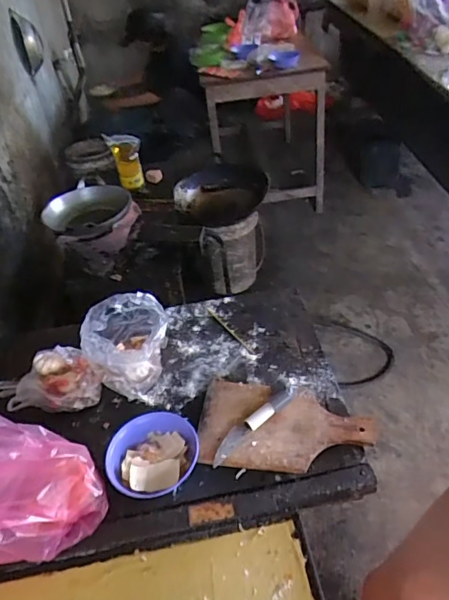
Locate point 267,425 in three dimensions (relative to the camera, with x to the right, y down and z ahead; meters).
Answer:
(0.073, 0.215, 0.837)

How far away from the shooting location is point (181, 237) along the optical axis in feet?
5.638

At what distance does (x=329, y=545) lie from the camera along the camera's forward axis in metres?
1.366

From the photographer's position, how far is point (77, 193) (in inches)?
67.61

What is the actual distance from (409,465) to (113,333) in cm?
107.6

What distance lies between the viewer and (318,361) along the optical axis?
37.48 inches

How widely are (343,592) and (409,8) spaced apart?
2416mm

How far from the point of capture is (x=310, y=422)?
834 millimetres

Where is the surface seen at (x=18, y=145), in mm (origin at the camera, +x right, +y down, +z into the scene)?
(-940, -703, 2287)

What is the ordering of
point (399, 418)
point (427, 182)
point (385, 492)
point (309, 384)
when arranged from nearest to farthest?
point (309, 384)
point (385, 492)
point (399, 418)
point (427, 182)

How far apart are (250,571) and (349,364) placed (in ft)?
4.067

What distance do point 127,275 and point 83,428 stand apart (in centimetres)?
82.2

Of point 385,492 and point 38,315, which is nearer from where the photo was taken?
point 385,492

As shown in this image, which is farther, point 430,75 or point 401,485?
point 430,75

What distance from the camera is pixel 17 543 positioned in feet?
2.186

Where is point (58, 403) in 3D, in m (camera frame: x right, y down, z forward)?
(-0.303, 0.189, 0.902)

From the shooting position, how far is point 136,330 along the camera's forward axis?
1.003 meters

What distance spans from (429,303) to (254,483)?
1494 mm

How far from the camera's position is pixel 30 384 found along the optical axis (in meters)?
0.946

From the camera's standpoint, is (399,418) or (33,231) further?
(33,231)

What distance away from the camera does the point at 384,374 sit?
71.17 inches

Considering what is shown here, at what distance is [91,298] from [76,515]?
1.137 m

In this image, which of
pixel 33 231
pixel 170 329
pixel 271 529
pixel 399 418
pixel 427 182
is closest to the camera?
pixel 271 529
